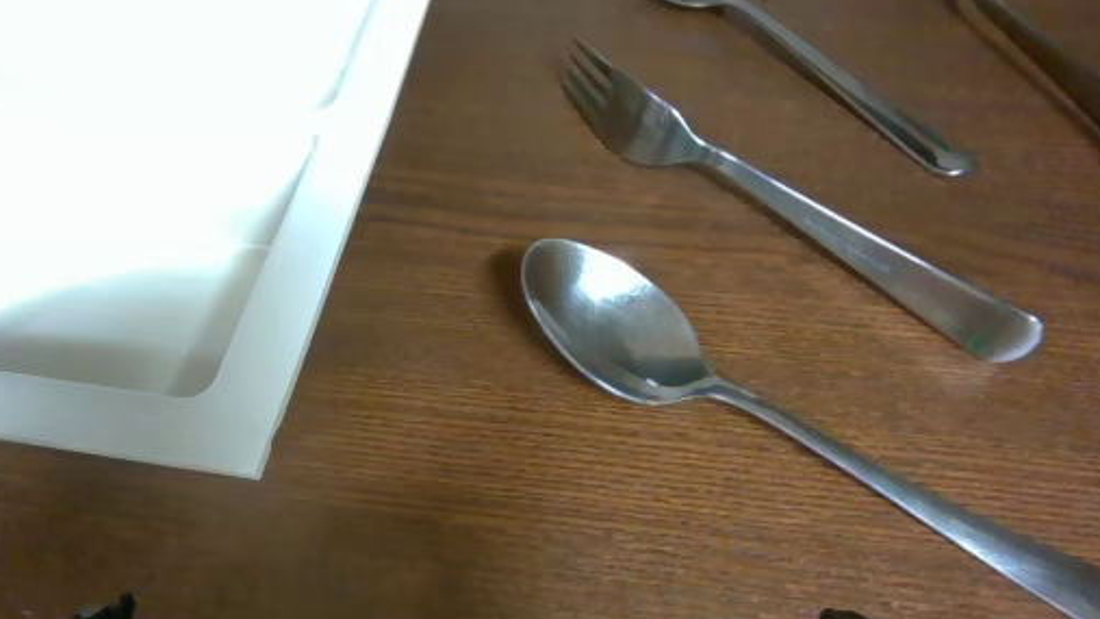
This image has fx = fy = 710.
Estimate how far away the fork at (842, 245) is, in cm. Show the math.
True size: about 19.5 cm
Edge pixels: (564, 76), (1024, 355)
Size in pixels = sqrt((1024 - 564)^2 + (355 - 76)^2) = 538 px
Depth = focal length * true size / size in pixels = 710 * 19.5 / 538 = 25.7 cm
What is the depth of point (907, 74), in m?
0.293
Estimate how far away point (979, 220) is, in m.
0.250
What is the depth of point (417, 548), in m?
0.194
